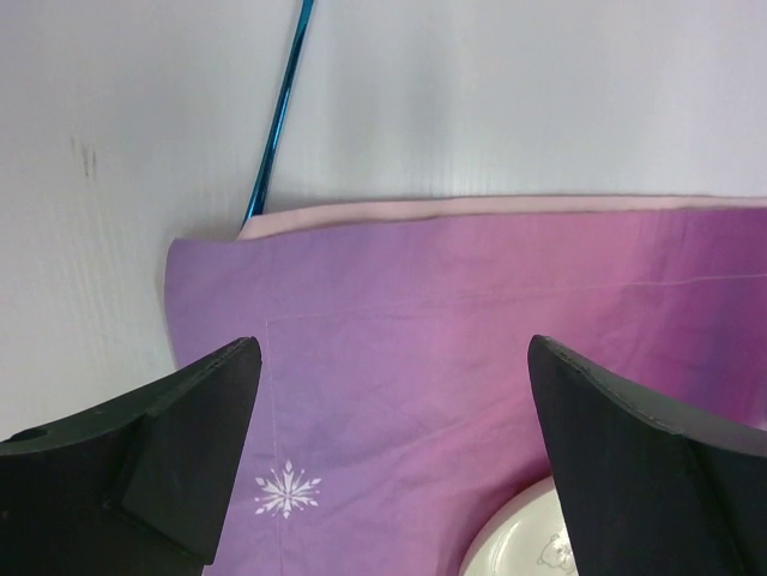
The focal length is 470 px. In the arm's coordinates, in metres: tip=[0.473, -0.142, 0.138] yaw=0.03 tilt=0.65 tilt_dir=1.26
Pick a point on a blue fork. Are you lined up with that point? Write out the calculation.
Blue fork: pixel (257, 203)
Going straight down, the gripper lands at: (343, 272)
Offset right in the image ≈ -0.042 m
Offset up in the image ≈ 0.038 m
Image right, in the arm's axes = (cos(yaw), sin(yaw)) = (cos(0.03), sin(0.03)) = (1.000, 0.030)
Image up, in the arm's axes = (-sin(yaw), cos(yaw)) = (-0.030, 1.000)
Move = offset right * image right + offset up * image up = -0.042 * (1.000, 0.030) + 0.038 * (-0.030, 1.000) = (-0.043, 0.037) m
New position = tip + move = (0.473, -0.142) + (-0.043, 0.037) = (0.430, -0.105) m
Length of the move = sqrt((-0.043)^2 + 0.037^2) = 0.057 m
Lined up (within 0.02 m)? 0.057 >= 0.02, so no
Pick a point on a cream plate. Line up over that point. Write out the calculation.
Cream plate: pixel (523, 540)
Going straight down, the gripper lands at: (343, 272)
Offset right in the image ≈ 0.129 m
Offset up in the image ≈ -0.213 m
Image right, in the arm's axes = (cos(yaw), sin(yaw)) = (cos(0.03), sin(0.03)) = (1.000, 0.030)
Image up, in the arm's axes = (-sin(yaw), cos(yaw)) = (-0.030, 1.000)
Move = offset right * image right + offset up * image up = 0.129 * (1.000, 0.030) + (-0.213) * (-0.030, 1.000) = (0.135, -0.209) m
New position = tip + move = (0.473, -0.142) + (0.135, -0.209) = (0.608, -0.351) m
Length of the move = sqrt(0.135^2 + (-0.209)^2) = 0.249 m
Lined up before the move (within 0.02 m)? 0.249 >= 0.02, so no
